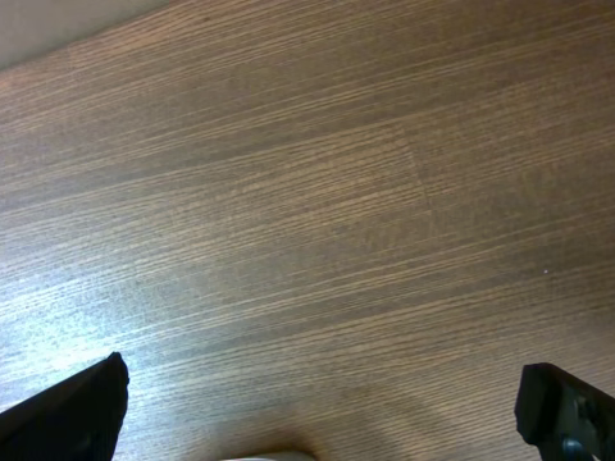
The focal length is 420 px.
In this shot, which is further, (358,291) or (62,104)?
(62,104)

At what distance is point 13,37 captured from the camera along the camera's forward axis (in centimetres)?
32.0

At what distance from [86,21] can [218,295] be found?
0.741ft

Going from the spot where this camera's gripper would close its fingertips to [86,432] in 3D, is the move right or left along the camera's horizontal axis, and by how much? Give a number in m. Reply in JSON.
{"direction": "left", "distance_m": 0.047}

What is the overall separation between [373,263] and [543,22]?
189 mm

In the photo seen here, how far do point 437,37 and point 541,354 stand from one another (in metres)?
0.21

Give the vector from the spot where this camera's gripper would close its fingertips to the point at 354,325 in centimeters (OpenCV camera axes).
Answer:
(2.4, 2.4, 16.1)

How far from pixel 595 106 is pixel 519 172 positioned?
62 mm

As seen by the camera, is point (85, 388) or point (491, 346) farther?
point (491, 346)

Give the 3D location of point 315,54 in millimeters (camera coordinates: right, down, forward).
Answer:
(6, -119, 280)

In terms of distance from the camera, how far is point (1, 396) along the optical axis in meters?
0.29

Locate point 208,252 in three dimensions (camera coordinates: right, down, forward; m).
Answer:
(-0.065, 0.015, 0.277)

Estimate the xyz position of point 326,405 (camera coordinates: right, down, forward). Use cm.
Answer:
(1.2, 10.7, 25.3)

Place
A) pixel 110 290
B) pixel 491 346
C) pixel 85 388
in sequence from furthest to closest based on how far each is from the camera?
pixel 110 290 > pixel 491 346 > pixel 85 388

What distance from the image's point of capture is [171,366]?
273mm

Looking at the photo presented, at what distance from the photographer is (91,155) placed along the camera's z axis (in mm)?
299

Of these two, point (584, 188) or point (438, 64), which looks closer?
point (584, 188)

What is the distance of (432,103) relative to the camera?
263mm

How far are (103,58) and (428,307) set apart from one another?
286 millimetres

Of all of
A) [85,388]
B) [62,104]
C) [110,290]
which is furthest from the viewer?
[62,104]

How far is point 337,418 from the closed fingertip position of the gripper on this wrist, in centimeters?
17.6

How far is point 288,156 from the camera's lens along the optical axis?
27.5 centimetres

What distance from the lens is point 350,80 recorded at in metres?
0.27

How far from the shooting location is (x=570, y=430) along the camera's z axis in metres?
0.08

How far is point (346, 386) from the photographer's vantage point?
9.95 inches

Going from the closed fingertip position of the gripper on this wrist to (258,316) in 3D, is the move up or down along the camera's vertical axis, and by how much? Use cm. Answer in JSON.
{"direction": "down", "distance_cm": 2.0}

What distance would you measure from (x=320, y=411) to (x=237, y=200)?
14.4cm
